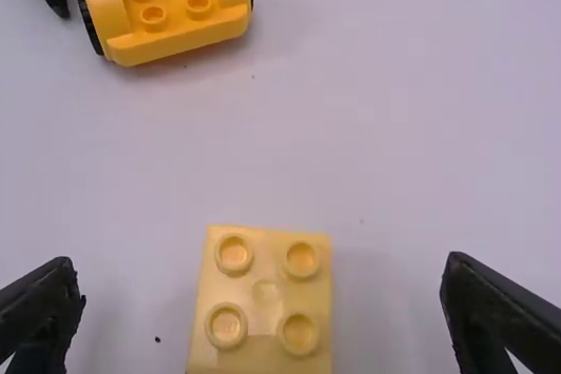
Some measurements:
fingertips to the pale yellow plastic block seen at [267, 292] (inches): 0.2
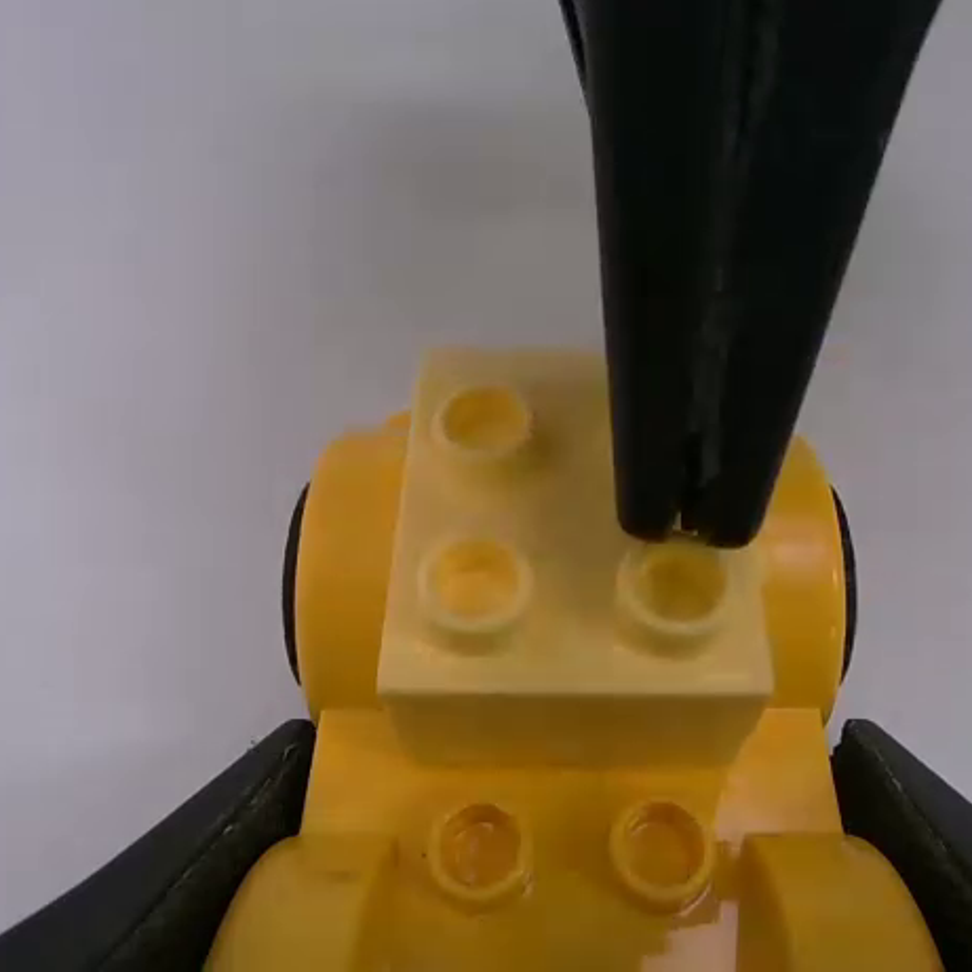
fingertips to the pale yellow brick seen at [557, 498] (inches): 1.6
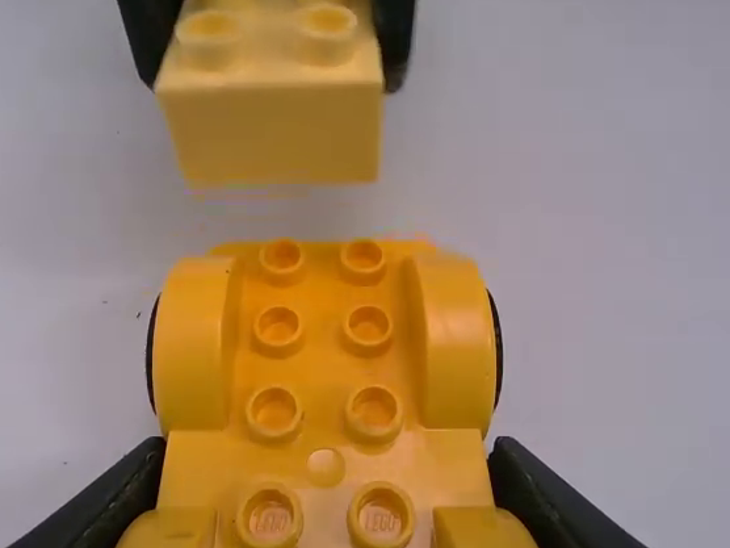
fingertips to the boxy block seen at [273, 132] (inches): 2.4
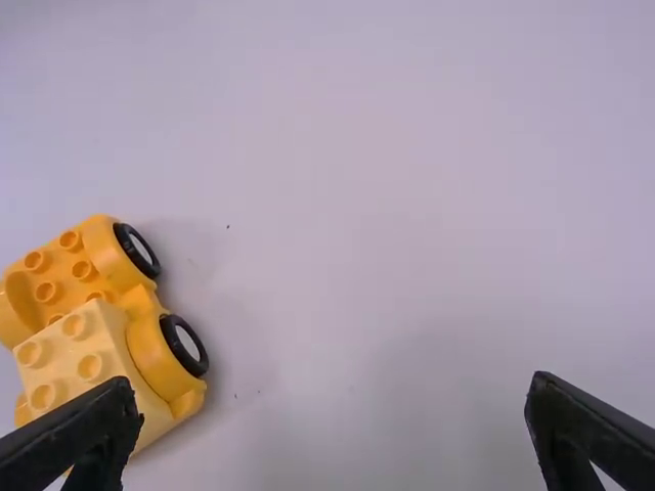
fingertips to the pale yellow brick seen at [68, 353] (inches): 3.7
